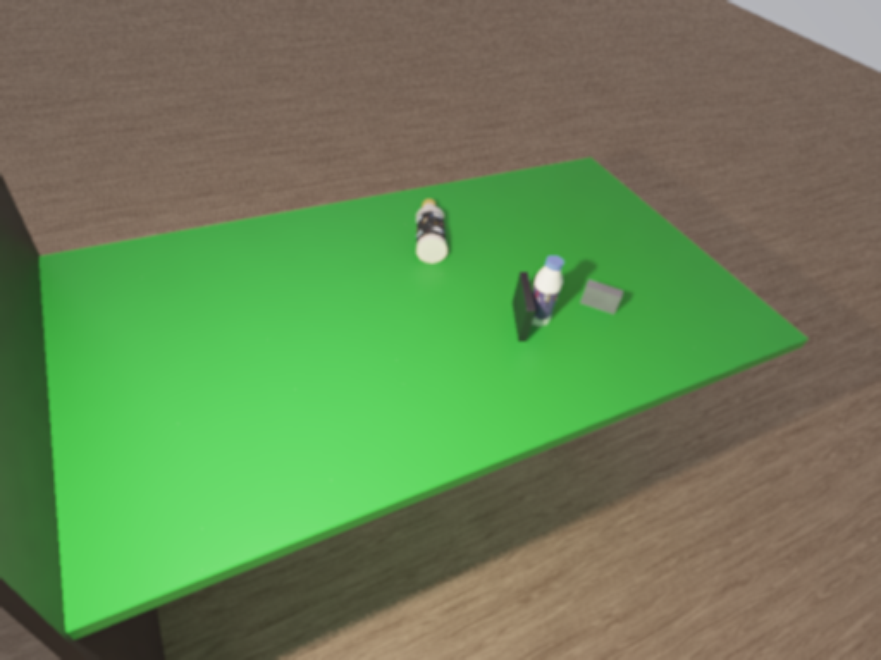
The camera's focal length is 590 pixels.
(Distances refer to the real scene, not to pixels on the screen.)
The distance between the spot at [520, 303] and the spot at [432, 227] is 0.266 meters.
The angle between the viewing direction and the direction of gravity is 45 deg.
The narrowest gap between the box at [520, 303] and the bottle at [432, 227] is 0.173 meters.
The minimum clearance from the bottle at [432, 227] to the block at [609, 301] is 0.294 meters.
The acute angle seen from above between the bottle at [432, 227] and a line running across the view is 87 deg.
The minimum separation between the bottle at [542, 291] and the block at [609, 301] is 0.084 meters.
